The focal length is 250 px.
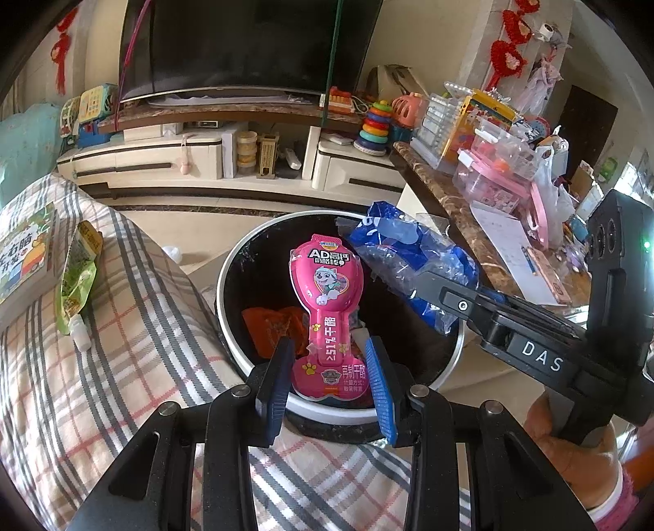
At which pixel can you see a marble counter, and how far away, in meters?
[470, 220], 0.488 meters

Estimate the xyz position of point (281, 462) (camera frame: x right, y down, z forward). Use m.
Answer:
(-0.031, 0.115, 0.129)

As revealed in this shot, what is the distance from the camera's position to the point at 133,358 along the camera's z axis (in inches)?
5.71

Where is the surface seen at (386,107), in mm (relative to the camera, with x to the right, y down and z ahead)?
(237, -730, 876)

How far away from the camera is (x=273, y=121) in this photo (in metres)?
0.84

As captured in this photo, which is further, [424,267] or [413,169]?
[413,169]

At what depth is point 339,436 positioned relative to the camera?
0.484 ft

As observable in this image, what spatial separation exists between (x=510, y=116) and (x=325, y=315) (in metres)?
0.79

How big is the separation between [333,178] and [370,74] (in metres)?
0.63

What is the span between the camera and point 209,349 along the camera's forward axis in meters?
0.17

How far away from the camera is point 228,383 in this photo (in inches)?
5.86

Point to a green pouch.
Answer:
[78,277]

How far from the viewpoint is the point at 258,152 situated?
1.03 meters

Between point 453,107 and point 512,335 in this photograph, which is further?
point 453,107

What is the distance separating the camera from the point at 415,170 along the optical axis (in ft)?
2.12

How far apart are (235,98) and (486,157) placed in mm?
973

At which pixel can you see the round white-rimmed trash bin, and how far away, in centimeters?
(245, 360), 14.6 centimeters

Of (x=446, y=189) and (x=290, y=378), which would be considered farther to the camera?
(x=446, y=189)

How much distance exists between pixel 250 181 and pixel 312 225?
2.970ft

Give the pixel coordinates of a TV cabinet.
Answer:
[204, 163]

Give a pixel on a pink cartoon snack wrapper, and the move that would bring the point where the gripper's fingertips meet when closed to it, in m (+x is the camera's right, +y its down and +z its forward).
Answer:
[327,302], offset (-0.001, -0.024, -0.002)

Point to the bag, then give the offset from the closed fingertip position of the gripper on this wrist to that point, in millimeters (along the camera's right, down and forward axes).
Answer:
[409, 261], offset (50, -47, 25)

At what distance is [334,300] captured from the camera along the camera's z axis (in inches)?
5.09
